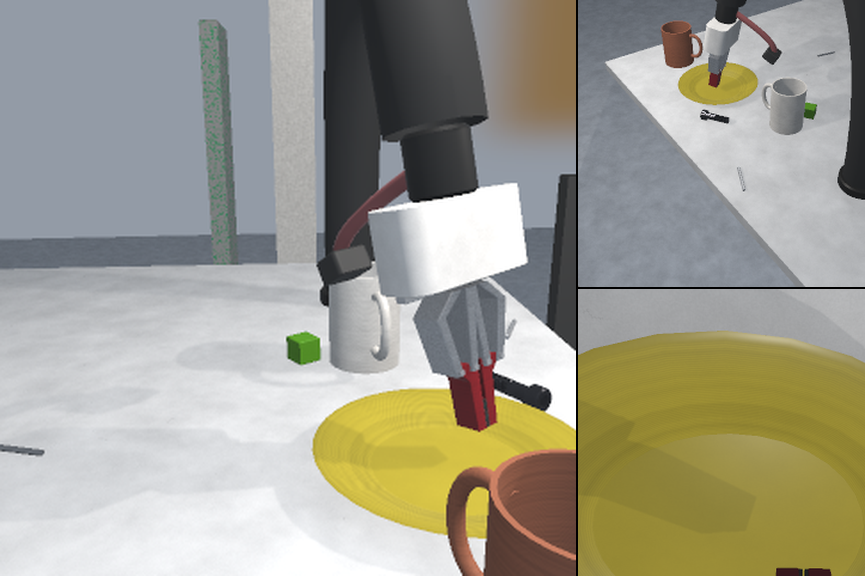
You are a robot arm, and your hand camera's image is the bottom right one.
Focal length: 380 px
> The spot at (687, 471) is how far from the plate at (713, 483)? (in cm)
1.1 centimetres.
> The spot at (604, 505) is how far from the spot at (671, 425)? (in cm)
5.3 centimetres.
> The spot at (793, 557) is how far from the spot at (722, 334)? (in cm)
11.9 centimetres.
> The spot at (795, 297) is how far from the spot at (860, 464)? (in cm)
6.8 centimetres.
